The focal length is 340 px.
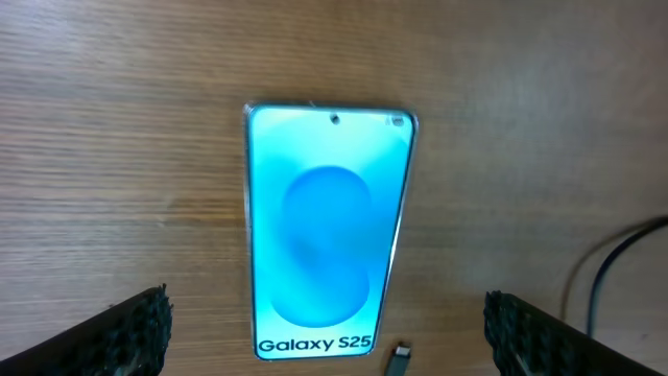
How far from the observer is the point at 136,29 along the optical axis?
0.120 meters

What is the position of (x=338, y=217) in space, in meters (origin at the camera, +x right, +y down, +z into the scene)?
(0.002, 0.013, 0.157)

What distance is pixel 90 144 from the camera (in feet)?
0.440

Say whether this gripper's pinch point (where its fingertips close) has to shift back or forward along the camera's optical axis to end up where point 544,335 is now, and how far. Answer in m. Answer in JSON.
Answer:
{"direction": "back", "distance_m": 0.021}

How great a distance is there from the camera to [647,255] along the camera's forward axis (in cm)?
21.6

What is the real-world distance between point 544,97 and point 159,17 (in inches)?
6.52

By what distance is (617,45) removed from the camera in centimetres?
15.1

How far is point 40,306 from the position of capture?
0.534 feet

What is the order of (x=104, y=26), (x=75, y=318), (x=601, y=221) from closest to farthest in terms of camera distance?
(x=104, y=26) < (x=75, y=318) < (x=601, y=221)

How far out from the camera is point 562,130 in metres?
0.165

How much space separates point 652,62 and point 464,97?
0.305 ft

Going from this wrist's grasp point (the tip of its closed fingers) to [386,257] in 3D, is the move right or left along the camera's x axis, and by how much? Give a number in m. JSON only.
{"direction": "right", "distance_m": 0.027}

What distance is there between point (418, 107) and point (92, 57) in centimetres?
12.8

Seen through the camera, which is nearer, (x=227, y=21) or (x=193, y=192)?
(x=227, y=21)

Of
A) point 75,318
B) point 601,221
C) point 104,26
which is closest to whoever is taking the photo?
point 104,26

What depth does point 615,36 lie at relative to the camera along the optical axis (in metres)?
0.149

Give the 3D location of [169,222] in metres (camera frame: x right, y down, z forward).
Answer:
(-0.076, 0.015, 0.154)

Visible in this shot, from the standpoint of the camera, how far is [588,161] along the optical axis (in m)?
0.176

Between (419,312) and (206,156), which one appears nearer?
(206,156)

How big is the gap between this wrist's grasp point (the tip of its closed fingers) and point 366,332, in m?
0.110

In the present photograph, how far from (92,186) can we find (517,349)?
16.4cm

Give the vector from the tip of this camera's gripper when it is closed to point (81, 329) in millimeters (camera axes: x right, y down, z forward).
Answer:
(-49, -6, -29)

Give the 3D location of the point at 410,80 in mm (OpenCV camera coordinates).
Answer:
(32, -46, 143)

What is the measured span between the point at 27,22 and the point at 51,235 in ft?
0.284

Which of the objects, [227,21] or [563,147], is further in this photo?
[563,147]

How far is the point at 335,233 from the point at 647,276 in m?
0.223

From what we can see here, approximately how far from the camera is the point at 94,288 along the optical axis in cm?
16.3
